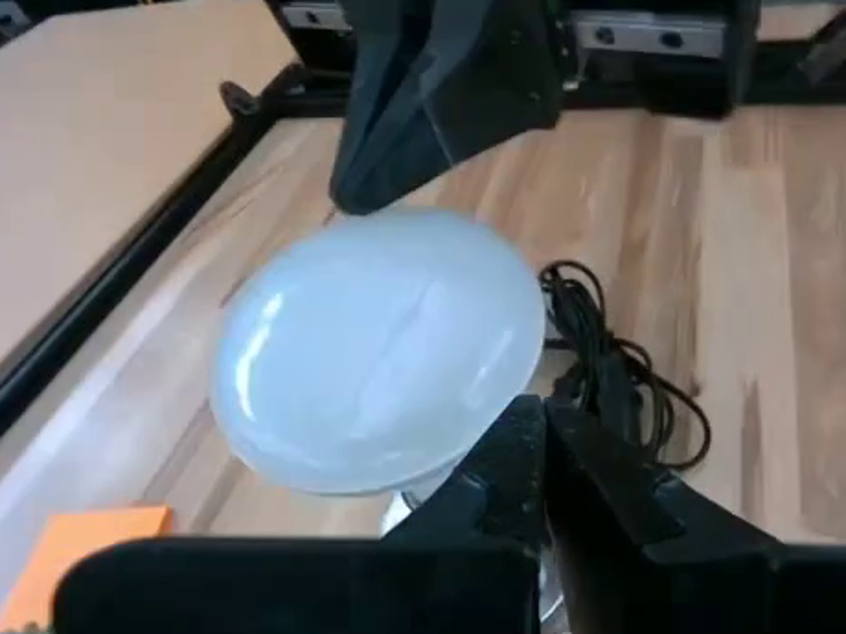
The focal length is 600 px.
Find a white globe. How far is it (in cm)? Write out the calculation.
Position in the image: (383, 333)
Edges: (262, 472), (482, 225)
Size in pixels = sqrt((482 - 262)**2 + (472 - 225)**2) = 331 px
True size ~ 9.1 cm
Distance = focal length * true size / size in pixels = 600 * 9.1 / 331 = 16.5 cm
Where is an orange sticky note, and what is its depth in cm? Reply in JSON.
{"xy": [76, 533], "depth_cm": 33.3}
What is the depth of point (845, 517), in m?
0.26
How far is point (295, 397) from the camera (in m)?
0.16
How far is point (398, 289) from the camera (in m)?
0.17
